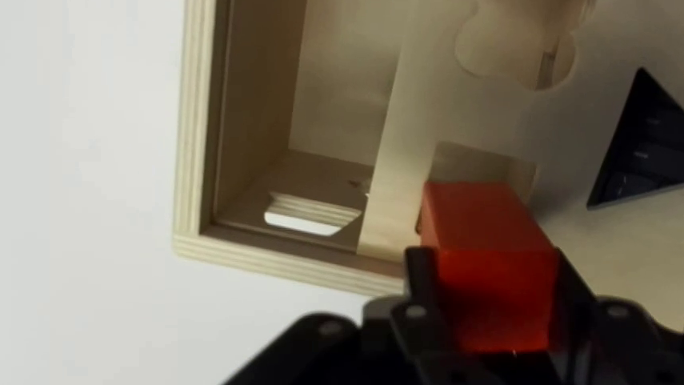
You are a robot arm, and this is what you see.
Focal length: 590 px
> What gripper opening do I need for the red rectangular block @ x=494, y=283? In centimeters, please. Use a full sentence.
The red rectangular block @ x=494, y=283 has a width of 3.1 centimeters.
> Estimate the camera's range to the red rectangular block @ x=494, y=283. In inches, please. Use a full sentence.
Measured from the camera, the red rectangular block @ x=494, y=283 is 5.9 inches away.
